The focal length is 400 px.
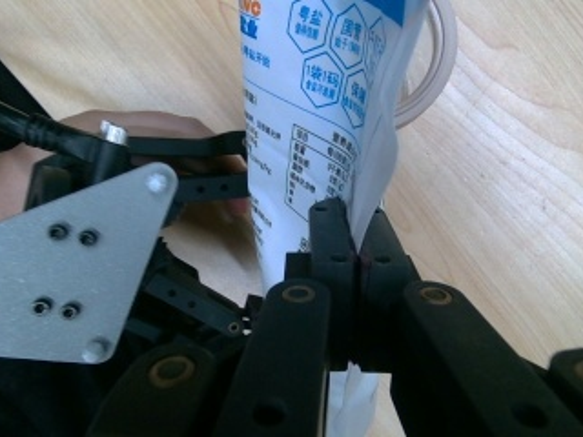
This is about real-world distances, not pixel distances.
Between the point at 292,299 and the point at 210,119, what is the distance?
8.80 inches

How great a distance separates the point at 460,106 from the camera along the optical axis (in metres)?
0.259

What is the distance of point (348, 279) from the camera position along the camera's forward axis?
0.081 m

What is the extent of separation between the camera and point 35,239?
116mm

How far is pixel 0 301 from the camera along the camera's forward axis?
0.378 ft

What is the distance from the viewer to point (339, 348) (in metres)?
0.083

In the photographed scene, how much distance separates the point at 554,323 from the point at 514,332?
28mm

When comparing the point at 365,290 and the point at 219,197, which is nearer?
the point at 365,290

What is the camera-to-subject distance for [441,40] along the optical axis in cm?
25.6

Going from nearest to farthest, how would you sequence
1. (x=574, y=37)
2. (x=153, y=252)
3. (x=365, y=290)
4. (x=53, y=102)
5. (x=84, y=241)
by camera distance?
(x=365, y=290) < (x=84, y=241) < (x=153, y=252) < (x=574, y=37) < (x=53, y=102)

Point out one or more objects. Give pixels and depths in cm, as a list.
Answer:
- pouch [327,110]: 11.9 cm

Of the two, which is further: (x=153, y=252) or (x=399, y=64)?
(x=153, y=252)

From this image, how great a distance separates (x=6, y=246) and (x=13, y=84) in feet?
0.778

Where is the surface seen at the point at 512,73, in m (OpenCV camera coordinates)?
(0.148, -0.096, 0.255)

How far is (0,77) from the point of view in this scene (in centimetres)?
29.1

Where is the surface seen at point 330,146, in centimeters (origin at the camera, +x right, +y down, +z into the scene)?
(1.3, -2.3, 12.5)

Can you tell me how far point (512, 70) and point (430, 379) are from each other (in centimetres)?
26.2

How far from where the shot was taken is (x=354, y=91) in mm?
109
